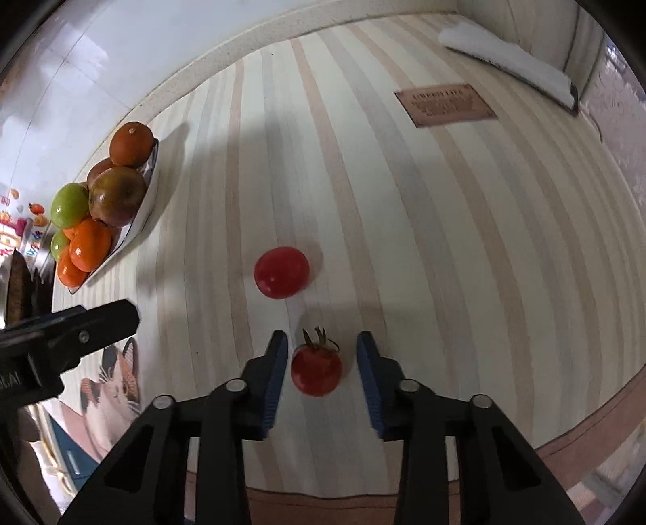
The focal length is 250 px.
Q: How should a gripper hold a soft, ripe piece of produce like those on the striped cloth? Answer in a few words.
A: Gently, with a light squeeze
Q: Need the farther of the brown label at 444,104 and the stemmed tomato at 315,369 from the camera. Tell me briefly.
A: the brown label
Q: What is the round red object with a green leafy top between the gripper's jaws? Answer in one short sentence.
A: It is a tomato.
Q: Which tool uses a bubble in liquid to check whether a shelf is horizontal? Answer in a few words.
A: A spirit level
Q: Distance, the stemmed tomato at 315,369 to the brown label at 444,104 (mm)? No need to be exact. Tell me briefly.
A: 207mm or so.
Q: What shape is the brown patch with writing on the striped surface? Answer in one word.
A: Rectangular
